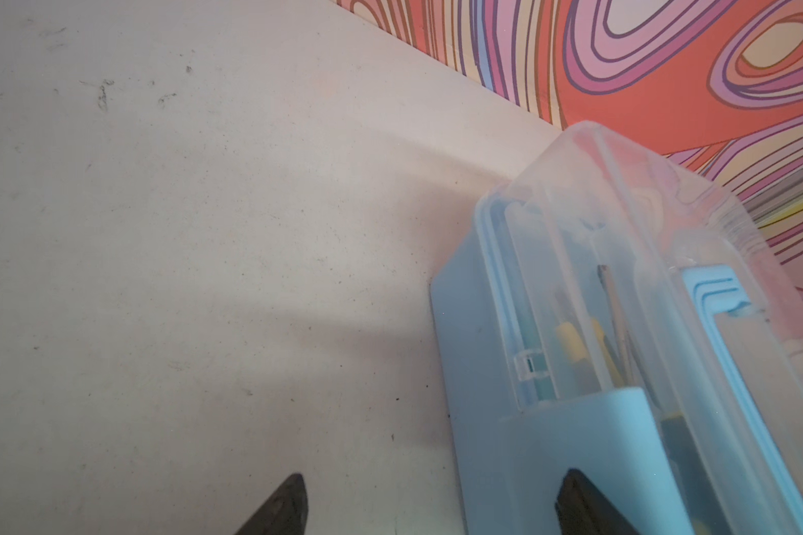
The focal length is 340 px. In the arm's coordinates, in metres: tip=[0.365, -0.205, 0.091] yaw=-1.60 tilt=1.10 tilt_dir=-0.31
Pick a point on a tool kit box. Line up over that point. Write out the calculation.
Tool kit box: pixel (640, 361)
Spot straight below the gripper: (344, 512)
Offset right in the image ≈ 0.058 m
Offset up in the image ≈ 0.036 m
Image right, in the arm's axes = (cos(yaw), sin(yaw)) = (cos(-1.60), sin(-1.60)) = (-0.029, -1.000)
Image up, in the arm's axes = (-sin(yaw), cos(yaw)) = (1.000, -0.029)
Move = offset right · image right + offset up · image up = 0.058 · (-0.029, -1.000) + 0.036 · (1.000, -0.029) = (0.034, -0.059) m
Goal = tip + move = (0.365, -0.205) + (0.034, -0.059) = (0.399, -0.264) m
Length of the move = √(0.034² + (-0.059)²) = 0.068 m
Lined up to begin with (within 0.02 m)? 0.068 ≥ 0.02, so no
